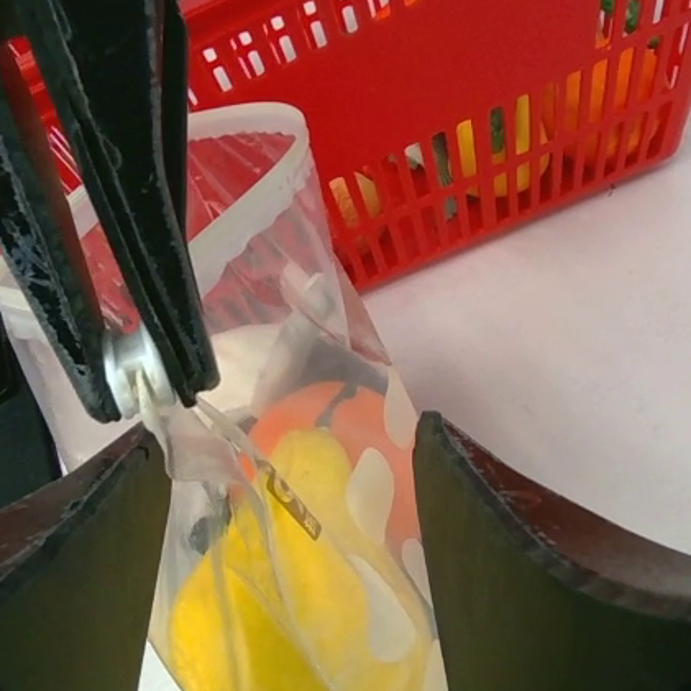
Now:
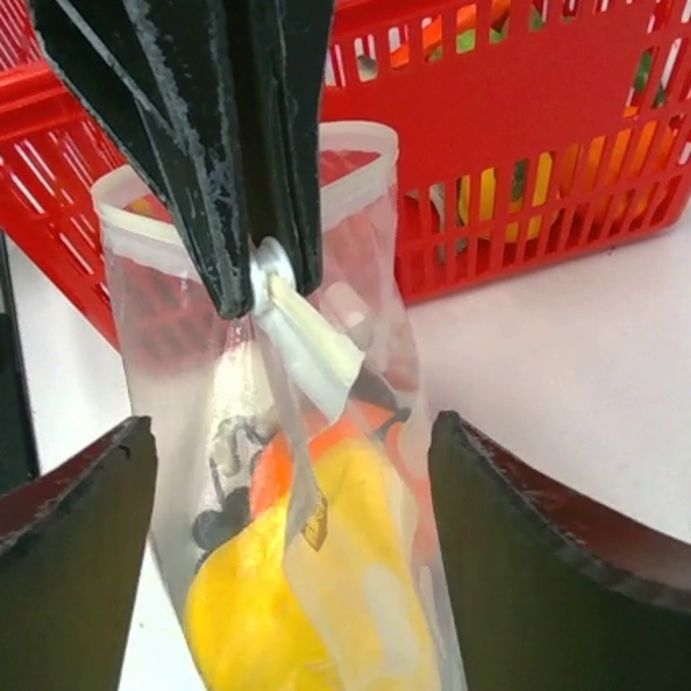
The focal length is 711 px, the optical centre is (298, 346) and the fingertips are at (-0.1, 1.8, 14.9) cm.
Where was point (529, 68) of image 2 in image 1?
[487, 10]
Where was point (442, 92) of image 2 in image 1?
[401, 47]
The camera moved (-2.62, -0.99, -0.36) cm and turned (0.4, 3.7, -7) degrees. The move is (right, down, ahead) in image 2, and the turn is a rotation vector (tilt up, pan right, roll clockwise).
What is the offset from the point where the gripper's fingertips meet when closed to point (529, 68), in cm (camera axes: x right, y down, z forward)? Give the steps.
Match in image 1: (487, 10)
Lens distortion: small
Corrected for the turn = (487, 10) rotated by (-0.4, -3.7, 7) degrees = (476, 44)
Parallax in x = 476 - 529 = -53 px
Pixels from centre = 476 - 298 = 178 px
Depth = (focal length · move right - pixels from centre · move ahead) / parallax = (711 · (-2.62) - 178 · (-0.36)) / (-53) = (-1862.82 - (-64.08)) / (-53) = -1798.74 / (-53) = 33.9 cm
Right of the camera = (x - centre x) · depth / focal length = (529 - 298) · 33.9 / 711 = 11.0 cm
Down from the camera = (y - centre y) · depth / focal length = (68 - 346) · 33.9 / 711 = -13.3 cm
From the fingertips = (right, down, depth) - fingertips = (11.0, -13.3, 33.9) - (-0.1, 1.8, 14.9) = (11.1, -15.1, 19.0) cm
Between the fingers? no
